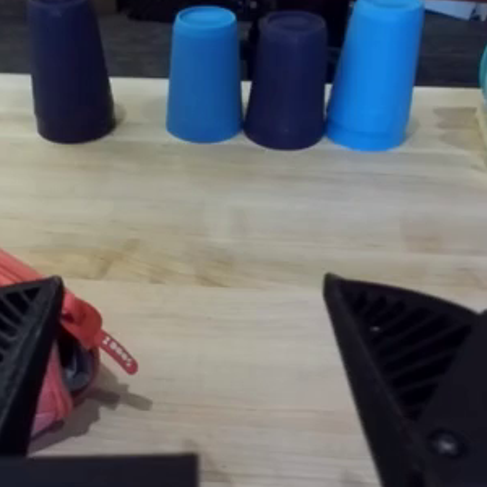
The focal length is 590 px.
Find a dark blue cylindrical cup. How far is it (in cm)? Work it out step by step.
Location: (68, 62)
Edges: (32, 69), (105, 61)
Size in pixels = sqrt((105 - 32)^2 + (69 - 61)^2) = 73 px
Actual size ≈ 6.3 cm
Distance = focal length * actual size / size in pixels = 590 * 6.3 / 73 = 50.9 cm
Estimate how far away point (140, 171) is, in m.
0.508
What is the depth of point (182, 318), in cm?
37.9
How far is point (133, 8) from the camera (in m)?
3.286
